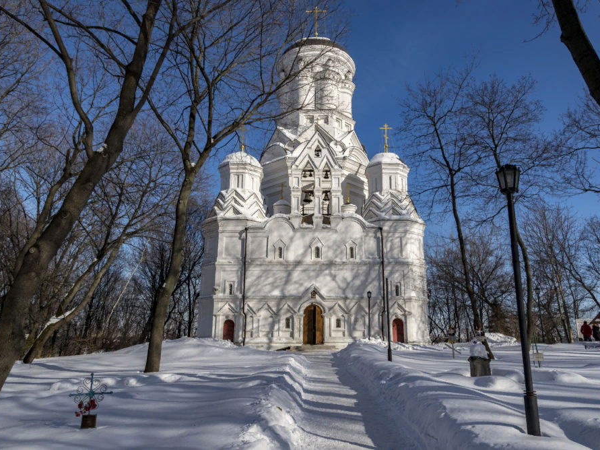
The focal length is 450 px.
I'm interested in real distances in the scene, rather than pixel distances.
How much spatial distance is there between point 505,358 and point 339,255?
53.7 feet

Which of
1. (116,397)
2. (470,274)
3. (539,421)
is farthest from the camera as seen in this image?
(470,274)

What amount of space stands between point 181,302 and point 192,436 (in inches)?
1716

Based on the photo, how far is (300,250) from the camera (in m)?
30.7

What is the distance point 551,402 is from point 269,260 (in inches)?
966

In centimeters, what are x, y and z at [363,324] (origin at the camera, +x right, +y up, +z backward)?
(417, -645, -2892)

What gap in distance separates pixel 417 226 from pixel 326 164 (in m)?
7.88

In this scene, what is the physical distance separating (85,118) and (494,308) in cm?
3055

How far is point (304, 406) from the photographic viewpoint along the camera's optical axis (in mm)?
7853

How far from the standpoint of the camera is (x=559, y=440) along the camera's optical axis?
434cm

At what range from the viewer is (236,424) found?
17.0 ft

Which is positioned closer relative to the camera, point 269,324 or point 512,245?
point 512,245

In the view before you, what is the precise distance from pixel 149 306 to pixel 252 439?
135 ft

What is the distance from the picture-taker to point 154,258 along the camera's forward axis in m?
40.6

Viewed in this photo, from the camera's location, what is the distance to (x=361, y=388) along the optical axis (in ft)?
33.5

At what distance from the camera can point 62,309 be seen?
1630cm

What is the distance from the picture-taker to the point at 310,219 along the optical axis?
32.2 metres

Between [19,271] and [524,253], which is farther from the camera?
[524,253]

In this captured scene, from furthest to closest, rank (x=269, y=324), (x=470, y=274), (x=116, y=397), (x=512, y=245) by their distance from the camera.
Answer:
(x=470, y=274), (x=269, y=324), (x=116, y=397), (x=512, y=245)

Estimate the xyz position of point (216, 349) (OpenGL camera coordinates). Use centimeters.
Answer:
(-348, -519, -1877)

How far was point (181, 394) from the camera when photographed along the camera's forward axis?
7686 millimetres

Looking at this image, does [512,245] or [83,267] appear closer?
[512,245]

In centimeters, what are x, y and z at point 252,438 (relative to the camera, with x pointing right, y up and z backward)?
(-50, -224, -470)
